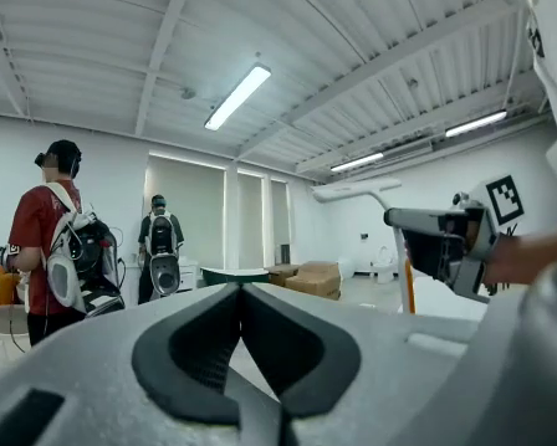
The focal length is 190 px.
### How much deeper does pixel [185, 263] sit in the image than pixel [221, 87]? Round it.
Close to 64 cm.

### Less than 300 cm between the lens and pixel [294, 206]? Reply YES or NO.
NO

### Is pixel [274, 128] more distant from the camera than 100 cm? Reply YES or NO.
YES

### Which sits closer to the camera, pixel [393, 267] or pixel [366, 34], in this frame?
Should be pixel [366, 34].

### Does pixel [138, 136] sit beyond the 100 cm mark from the camera? Reply YES or NO.
YES

### For the log: distance between pixel [274, 128] and pixel [294, 206]? Round it.
Estimated: 237 cm.

